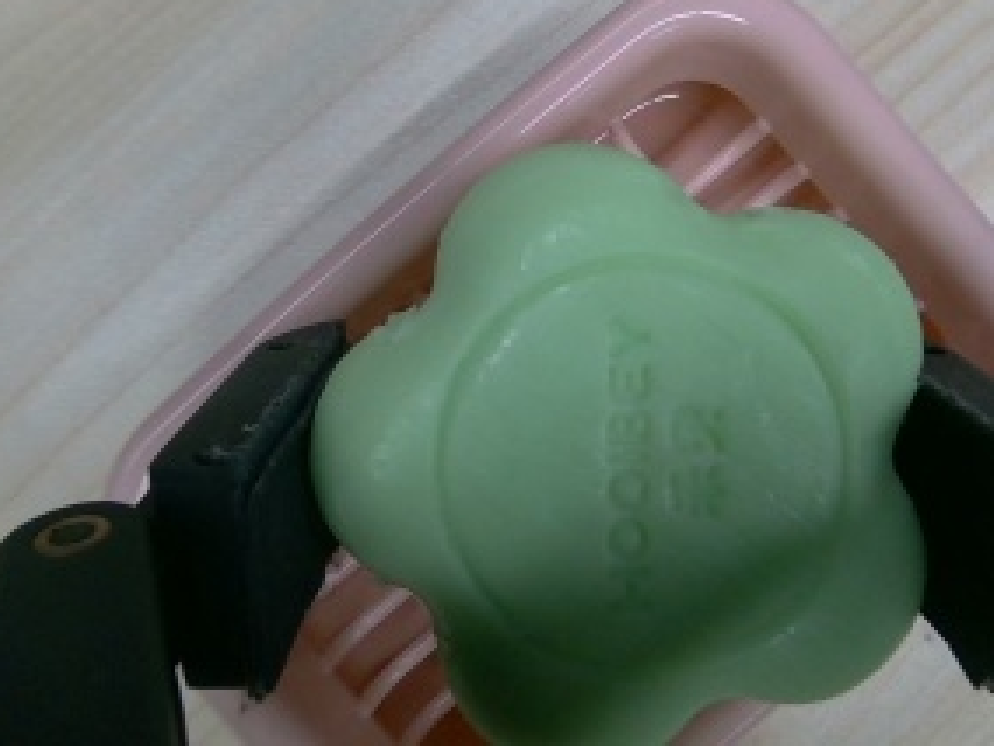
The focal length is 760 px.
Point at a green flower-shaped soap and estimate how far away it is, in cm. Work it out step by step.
Position in the image: (603, 439)
Opposite edges: (316, 446), (890, 446)
Span in pixels = 890 - 316 = 574 px
Physical span ≈ 5.7 cm
Distance from the camera = focal length × physical span / span in pixels = 760 × 5.7 / 574 = 7.5 cm
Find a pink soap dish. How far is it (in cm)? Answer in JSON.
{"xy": [705, 82], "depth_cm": 11.7}
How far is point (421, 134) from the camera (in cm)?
13.4
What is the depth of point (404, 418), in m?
0.071
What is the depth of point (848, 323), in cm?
7.3
